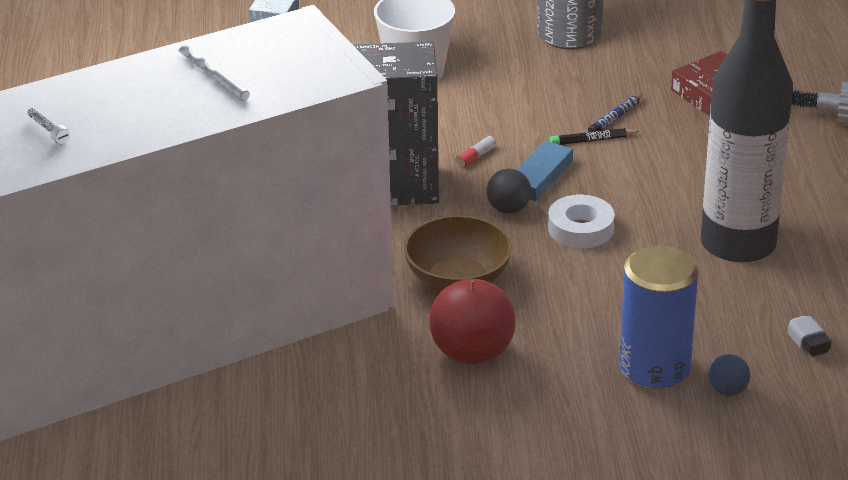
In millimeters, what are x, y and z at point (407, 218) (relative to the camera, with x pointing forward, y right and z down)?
(2195, -17, -22)

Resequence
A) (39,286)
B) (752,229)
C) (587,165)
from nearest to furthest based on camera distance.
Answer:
(39,286) → (752,229) → (587,165)

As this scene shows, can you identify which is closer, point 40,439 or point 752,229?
point 40,439

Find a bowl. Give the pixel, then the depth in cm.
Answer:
(457,250), 213.6 cm

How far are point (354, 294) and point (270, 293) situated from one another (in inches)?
3.62

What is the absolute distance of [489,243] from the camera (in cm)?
212.7

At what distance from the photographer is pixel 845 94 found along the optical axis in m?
2.290

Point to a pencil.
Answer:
(591,136)

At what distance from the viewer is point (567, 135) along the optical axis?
2297mm

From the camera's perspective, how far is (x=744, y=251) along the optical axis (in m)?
2.120

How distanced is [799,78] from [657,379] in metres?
0.573

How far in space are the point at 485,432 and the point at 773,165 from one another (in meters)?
0.397

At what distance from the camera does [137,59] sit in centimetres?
196.1

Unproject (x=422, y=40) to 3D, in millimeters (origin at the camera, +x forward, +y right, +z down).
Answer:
(2347, -2, -218)

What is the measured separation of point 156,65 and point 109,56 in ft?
1.708

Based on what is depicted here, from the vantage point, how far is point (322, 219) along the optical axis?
77.63 inches

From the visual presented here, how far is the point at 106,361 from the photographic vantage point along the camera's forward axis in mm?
1939

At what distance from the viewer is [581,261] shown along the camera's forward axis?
2.132 m
